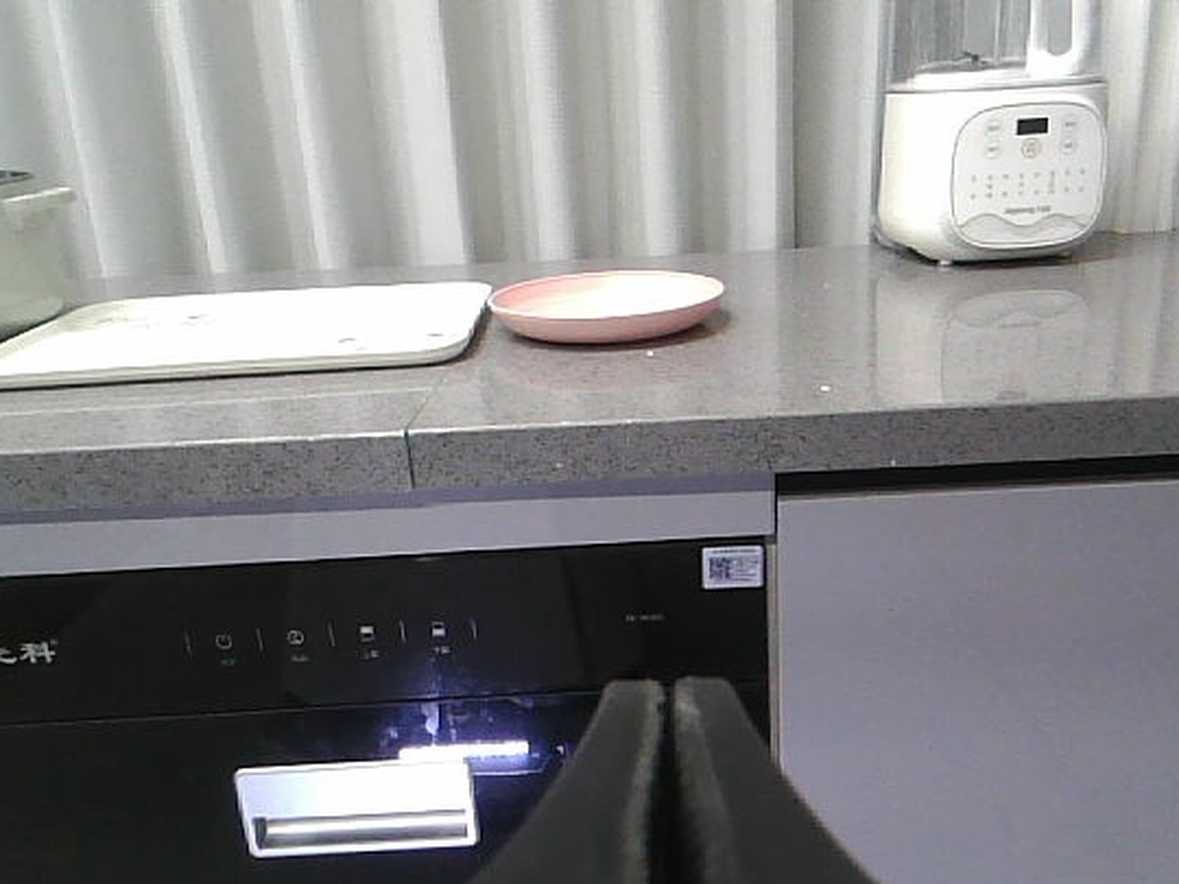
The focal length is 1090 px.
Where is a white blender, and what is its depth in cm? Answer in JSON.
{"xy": [992, 151], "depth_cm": 101.3}
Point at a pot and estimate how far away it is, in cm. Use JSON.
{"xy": [18, 278], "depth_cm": 89.8}
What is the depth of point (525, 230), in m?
1.264
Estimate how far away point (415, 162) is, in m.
1.224
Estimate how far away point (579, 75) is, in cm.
120.4
